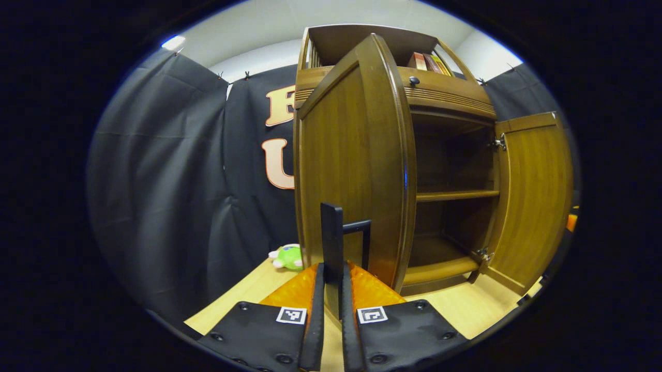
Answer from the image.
Give the 3D distance separating point (265, 230) and point (247, 255). (Unit: centimeters) Answer: 23.3 centimetres
Guess how far point (265, 230) is from the lens. (Unit: centimeters) Answer: 100.7 centimetres
Do you think point (360, 277) or point (222, 214) is closer to the camera? Answer: point (360, 277)
Can you tell me whether point (449, 157) or point (279, 202) is closer to the camera? Answer: point (449, 157)
How far away does point (210, 264) sit from the point where this was shot, in centimeters? Answer: 63.8 centimetres
